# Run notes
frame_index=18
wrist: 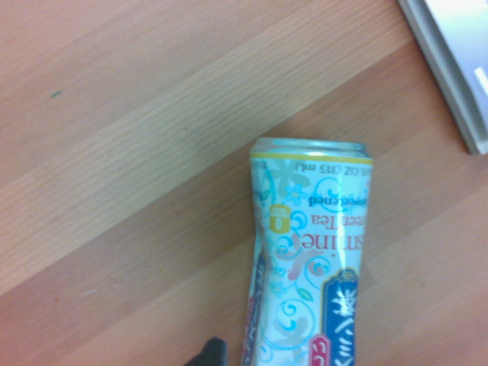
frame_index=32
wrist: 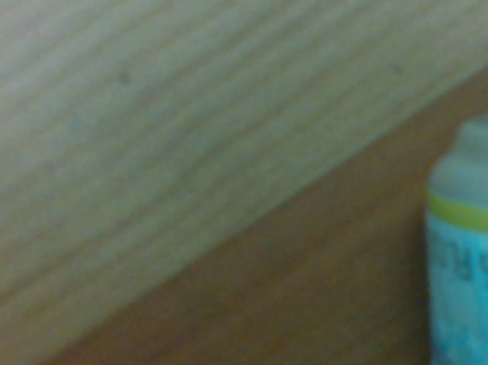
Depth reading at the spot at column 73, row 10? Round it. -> 4 in
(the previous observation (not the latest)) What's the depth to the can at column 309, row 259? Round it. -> 7 in
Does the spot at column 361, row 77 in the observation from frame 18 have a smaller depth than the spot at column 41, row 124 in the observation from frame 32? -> no
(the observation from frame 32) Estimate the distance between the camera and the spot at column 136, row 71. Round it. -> 4 in
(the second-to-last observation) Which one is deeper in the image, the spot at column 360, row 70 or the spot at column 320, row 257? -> the spot at column 360, row 70
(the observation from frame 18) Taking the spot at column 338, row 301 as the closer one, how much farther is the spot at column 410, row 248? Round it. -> 2 in
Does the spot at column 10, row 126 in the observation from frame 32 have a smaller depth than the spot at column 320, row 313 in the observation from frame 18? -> yes
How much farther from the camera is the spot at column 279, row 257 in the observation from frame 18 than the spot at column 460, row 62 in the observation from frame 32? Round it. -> 3 in
